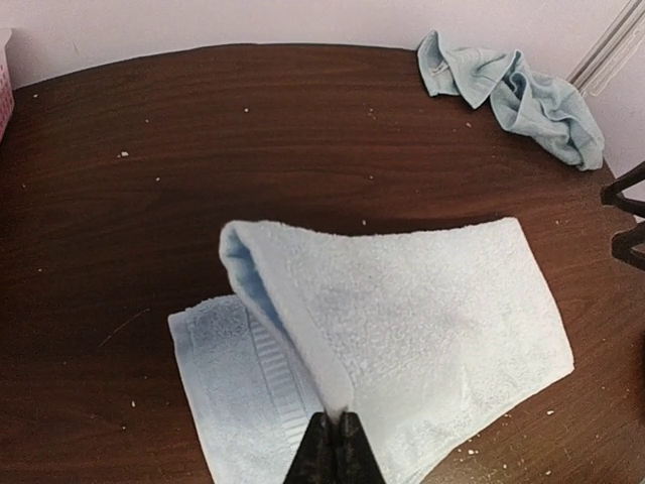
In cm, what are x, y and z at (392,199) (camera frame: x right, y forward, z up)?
(6.0, 32.8, 5.2)

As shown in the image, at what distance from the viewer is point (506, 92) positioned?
16.29 inches

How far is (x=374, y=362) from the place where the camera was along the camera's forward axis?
235mm

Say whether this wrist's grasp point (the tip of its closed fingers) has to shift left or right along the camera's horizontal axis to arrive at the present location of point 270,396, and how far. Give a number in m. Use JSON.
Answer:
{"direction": "left", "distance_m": 0.046}

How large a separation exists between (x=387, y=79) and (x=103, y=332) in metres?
0.43

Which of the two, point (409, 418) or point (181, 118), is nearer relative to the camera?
point (409, 418)

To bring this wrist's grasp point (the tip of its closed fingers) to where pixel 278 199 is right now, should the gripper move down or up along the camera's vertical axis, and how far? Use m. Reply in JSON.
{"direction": "up", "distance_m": 0.101}

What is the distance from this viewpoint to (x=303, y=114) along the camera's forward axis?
0.35 metres

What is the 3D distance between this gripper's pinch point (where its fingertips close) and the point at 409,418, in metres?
0.17

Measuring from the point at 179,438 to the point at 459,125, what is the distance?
1.479 feet

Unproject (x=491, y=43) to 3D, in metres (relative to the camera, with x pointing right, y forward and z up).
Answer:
(0.267, 0.451, 0.348)

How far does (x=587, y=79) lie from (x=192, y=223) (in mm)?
761

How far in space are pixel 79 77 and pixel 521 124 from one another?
0.60 metres

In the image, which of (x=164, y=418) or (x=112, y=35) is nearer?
(x=164, y=418)

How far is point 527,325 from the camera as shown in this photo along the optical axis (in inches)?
11.34

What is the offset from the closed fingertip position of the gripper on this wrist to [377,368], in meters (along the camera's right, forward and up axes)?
(0.032, 0.141, -0.031)

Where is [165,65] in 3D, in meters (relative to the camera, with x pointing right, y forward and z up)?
(-0.211, 0.352, 0.238)

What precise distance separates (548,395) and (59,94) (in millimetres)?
671

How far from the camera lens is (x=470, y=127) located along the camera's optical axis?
15.79 inches

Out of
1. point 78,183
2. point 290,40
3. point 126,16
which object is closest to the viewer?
point 78,183

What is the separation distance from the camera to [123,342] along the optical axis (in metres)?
0.23

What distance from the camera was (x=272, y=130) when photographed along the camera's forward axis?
1.096 ft

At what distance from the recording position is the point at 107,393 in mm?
210

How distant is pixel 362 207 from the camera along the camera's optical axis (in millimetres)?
317

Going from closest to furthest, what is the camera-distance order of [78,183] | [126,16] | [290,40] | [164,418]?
1. [164,418]
2. [78,183]
3. [126,16]
4. [290,40]

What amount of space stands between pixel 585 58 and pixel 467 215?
53.0cm

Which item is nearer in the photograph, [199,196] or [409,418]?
[409,418]
